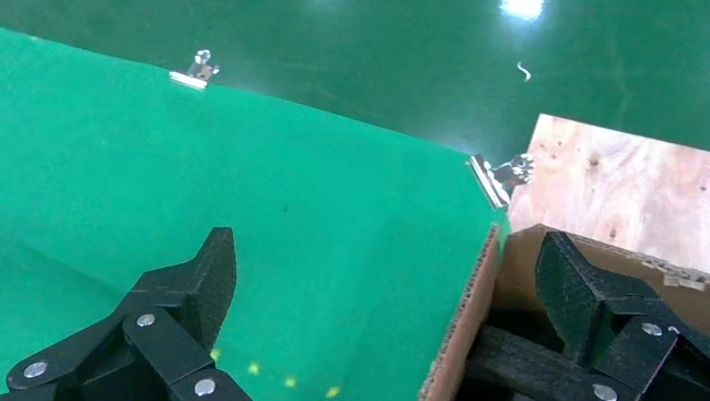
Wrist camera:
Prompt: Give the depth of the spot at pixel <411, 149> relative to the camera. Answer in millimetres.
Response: 603 millimetres or so.

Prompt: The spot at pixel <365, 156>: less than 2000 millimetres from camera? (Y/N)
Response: Y

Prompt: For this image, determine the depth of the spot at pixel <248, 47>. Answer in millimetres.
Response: Close to 757 millimetres.

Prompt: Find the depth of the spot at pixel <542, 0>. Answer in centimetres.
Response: That's 64.7 centimetres.

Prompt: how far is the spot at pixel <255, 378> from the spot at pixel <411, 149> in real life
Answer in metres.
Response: That's roughly 0.334 metres.

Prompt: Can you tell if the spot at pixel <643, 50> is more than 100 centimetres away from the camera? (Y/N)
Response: N

